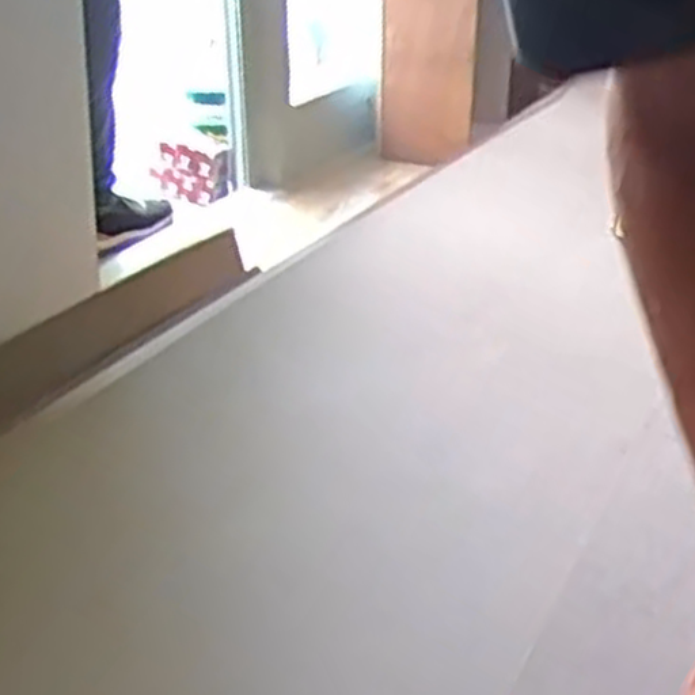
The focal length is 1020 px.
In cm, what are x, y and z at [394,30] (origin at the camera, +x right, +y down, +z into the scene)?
(9.6, -60.5, 200.8)

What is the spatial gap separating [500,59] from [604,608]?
168.9 cm

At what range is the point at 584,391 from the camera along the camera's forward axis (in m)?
1.448

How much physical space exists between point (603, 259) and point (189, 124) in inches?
35.09

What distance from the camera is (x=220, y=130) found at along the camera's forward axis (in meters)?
2.008

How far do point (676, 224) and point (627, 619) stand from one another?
305mm

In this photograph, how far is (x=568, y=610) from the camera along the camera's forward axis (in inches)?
26.64

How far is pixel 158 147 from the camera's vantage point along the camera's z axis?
1.958 metres

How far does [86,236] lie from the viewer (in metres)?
1.188

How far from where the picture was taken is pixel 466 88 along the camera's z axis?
7.089ft

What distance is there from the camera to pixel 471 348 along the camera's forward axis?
137.0 cm

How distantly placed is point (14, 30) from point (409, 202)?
1.680 feet

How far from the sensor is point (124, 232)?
1.688 metres

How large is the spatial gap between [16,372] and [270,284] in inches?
10.71

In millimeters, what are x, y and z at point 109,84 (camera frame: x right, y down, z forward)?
(-387, -430, 1772)

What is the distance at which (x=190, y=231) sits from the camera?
1943mm

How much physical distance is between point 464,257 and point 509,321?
0.360 feet

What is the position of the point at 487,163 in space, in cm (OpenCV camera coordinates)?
(20.7, -26.4, 148.3)
